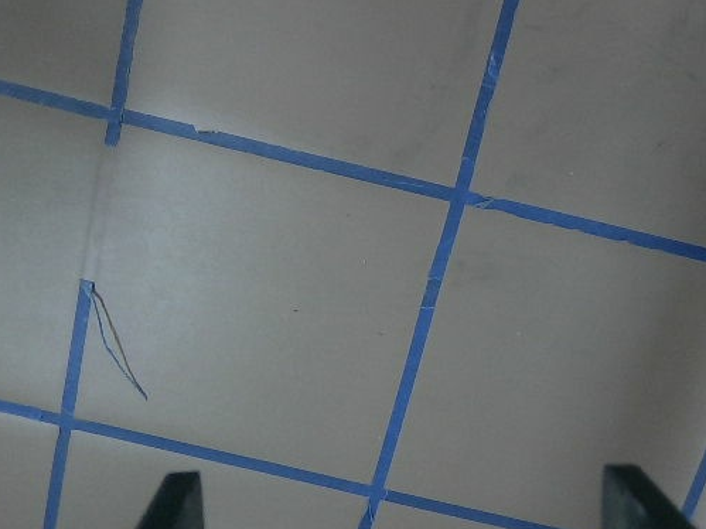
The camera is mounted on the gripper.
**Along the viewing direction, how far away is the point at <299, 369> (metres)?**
Approximately 0.496 m

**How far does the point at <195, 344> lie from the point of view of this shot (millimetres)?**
Approximately 493 mm

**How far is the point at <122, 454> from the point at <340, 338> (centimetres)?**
Approximately 19.6 cm

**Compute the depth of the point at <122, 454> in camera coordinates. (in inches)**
Approximately 20.3 in

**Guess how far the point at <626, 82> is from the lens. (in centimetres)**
Approximately 44.0 cm

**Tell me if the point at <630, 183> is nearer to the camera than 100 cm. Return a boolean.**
True

